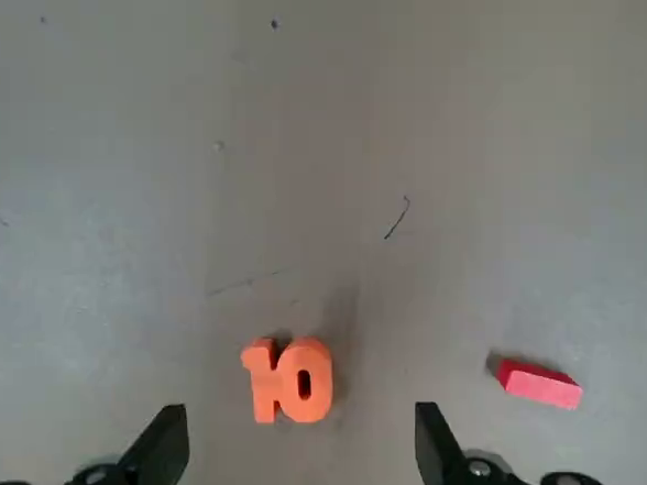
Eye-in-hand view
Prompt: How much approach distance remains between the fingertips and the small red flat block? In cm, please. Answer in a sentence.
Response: Only counting the approach direction, the small red flat block is forward of the fingertip plane by 2.7 centimetres.

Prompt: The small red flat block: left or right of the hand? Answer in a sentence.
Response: To reach the small red flat block, the hand has to go right.

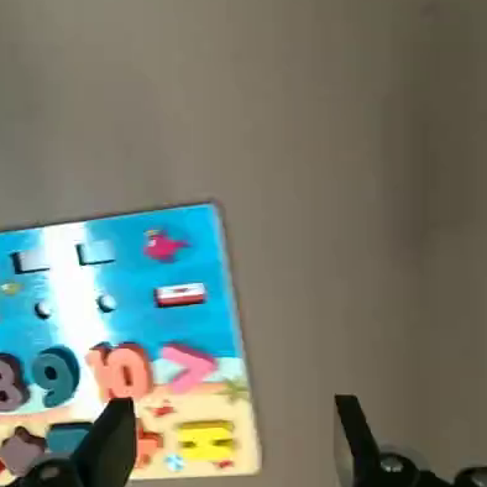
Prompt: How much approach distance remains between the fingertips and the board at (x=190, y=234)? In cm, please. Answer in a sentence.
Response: Only counting the approach direction, the board is forward of the fingertip plane by 13.6 centimetres.

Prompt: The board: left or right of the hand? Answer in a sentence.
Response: To reach the board, the hand has to go left.

